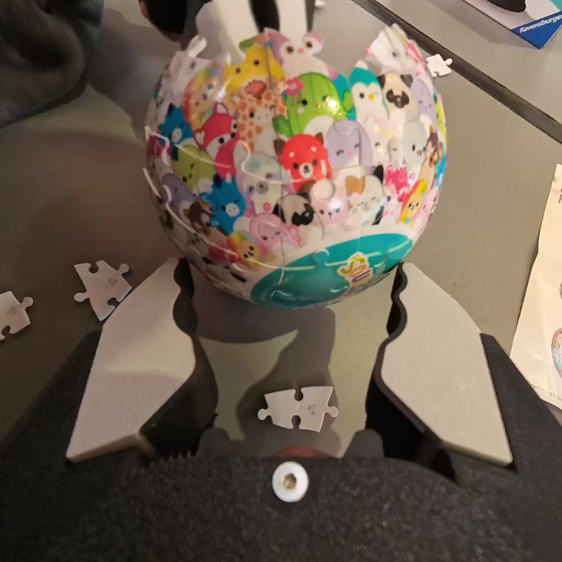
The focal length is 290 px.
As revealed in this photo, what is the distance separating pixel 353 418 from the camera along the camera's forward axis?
0.169 metres

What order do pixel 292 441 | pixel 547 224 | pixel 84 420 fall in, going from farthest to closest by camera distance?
pixel 547 224 → pixel 292 441 → pixel 84 420

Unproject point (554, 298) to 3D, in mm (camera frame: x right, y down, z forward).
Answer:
(201, 13, 203)

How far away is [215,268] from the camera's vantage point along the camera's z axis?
0.340 ft

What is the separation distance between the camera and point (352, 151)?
0.079m

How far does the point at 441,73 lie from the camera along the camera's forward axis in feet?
0.902

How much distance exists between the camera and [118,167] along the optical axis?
21.7 centimetres

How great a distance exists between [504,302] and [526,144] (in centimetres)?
16.1

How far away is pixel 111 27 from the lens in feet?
0.872

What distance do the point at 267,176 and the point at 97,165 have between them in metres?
0.196

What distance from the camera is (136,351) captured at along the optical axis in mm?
80

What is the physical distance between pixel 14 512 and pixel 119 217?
0.610 ft

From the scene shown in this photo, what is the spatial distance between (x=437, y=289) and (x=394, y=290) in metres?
0.017

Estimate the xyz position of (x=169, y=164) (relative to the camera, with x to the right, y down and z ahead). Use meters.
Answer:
(-0.035, -0.036, 0.092)

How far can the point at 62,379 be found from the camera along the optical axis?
7.2cm

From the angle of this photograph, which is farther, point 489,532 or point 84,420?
point 84,420

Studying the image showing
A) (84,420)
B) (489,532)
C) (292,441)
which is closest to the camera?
(489,532)

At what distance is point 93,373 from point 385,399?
0.234 feet

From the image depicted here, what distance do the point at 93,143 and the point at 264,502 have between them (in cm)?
26.2

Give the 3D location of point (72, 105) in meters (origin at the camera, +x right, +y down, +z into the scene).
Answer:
(-0.161, -0.136, 0.233)

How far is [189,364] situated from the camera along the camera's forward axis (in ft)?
0.247

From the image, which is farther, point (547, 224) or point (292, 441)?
point (547, 224)

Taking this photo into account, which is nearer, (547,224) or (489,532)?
(489,532)
